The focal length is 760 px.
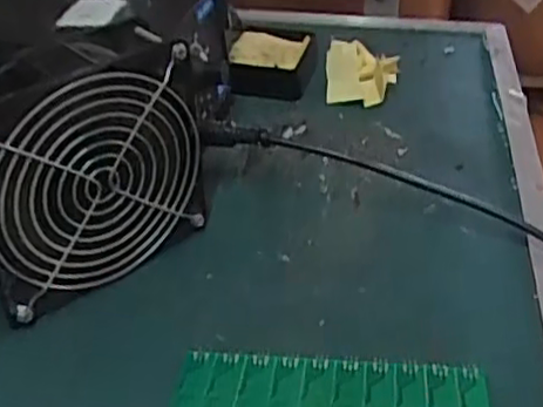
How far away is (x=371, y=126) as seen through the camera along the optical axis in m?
0.535

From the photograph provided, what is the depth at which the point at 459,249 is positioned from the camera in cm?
42.8

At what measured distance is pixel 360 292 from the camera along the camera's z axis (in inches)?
15.89

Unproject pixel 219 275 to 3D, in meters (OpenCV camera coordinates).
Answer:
(-0.027, 0.038, 0.414)

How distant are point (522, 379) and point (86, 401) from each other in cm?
20.0

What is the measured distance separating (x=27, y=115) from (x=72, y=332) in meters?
0.110

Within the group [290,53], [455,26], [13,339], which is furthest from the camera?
[455,26]

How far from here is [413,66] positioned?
1.945 feet

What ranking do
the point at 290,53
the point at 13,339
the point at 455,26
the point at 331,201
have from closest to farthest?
the point at 13,339
the point at 331,201
the point at 290,53
the point at 455,26

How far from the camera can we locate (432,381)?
34.2 cm

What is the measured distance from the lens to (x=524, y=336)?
373 mm

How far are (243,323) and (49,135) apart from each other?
129mm

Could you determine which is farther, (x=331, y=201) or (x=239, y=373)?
(x=331, y=201)

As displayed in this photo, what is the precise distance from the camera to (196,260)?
16.56 inches

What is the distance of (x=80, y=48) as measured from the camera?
372 millimetres

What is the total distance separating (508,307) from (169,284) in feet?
0.584

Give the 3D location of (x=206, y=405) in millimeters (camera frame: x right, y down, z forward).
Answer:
(-27, 87, 334)

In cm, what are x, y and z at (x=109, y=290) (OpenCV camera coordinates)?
(-8.1, 4.4, 39.8)

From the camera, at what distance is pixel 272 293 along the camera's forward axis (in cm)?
40.3

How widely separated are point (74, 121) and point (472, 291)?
0.220m

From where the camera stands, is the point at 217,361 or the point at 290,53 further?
the point at 290,53

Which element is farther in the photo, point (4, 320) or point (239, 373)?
point (4, 320)

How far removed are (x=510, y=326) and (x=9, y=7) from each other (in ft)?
1.289
